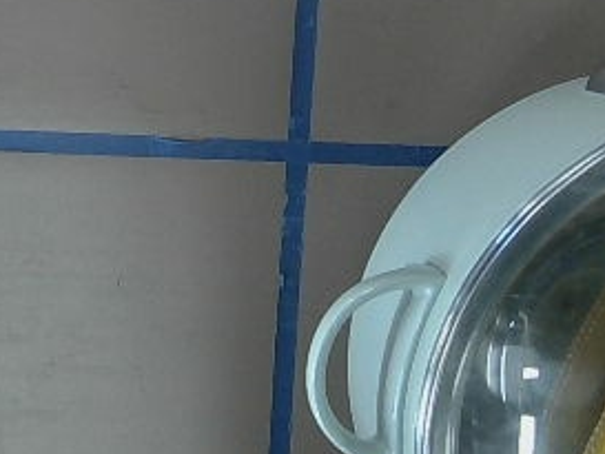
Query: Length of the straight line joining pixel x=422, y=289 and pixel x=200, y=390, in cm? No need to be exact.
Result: roughly 16 centimeters
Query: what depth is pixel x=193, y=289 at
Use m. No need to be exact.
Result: roughly 0.47 meters
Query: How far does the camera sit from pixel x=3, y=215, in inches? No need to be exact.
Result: roughly 18 inches
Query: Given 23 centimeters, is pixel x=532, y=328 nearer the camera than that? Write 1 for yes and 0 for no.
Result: 0
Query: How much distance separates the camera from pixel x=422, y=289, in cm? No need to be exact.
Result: roughly 36 centimeters
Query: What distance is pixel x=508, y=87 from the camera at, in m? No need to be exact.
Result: roughly 0.47 meters
